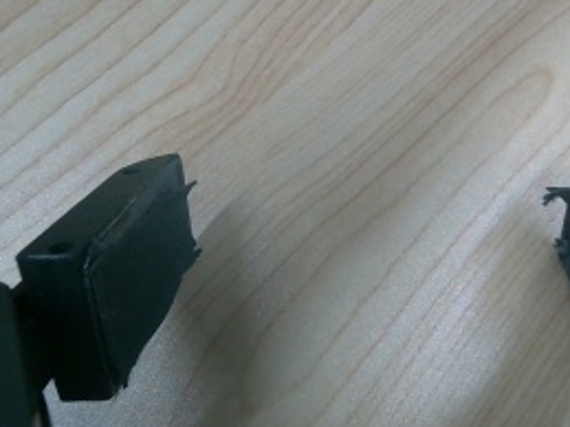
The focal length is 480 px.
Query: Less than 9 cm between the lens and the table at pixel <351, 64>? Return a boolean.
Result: false
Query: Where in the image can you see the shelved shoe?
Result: I'd need a view that shows the shelved shoe, and this one doesn't.
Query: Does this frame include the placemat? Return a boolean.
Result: false
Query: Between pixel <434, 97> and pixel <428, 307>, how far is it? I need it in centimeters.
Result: 5 cm
